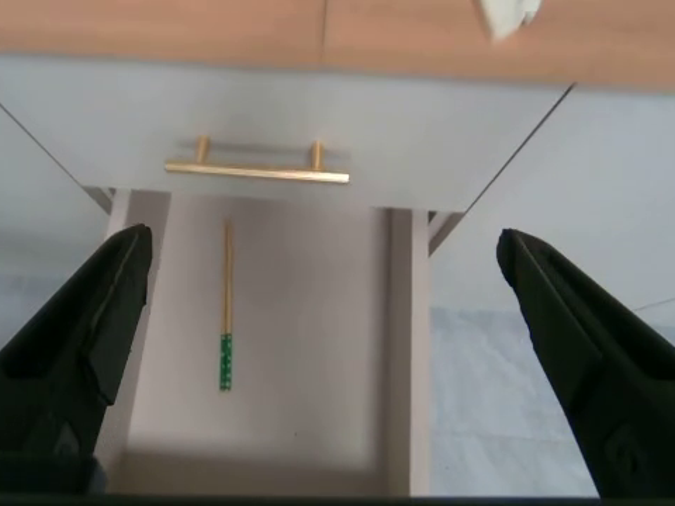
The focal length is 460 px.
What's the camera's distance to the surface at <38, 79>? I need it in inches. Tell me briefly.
Seen from the camera, the surface at <38, 79> lies at a depth of 12.0 in.

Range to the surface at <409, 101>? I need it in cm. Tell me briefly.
From where the picture was taken, the surface at <409, 101> is about 33.0 cm away.

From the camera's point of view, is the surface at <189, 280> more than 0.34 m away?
Yes.

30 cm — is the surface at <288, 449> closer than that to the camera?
No.

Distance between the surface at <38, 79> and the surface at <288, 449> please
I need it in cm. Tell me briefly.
The distance separating the surface at <38, 79> and the surface at <288, 449> is roughly 47.9 cm.

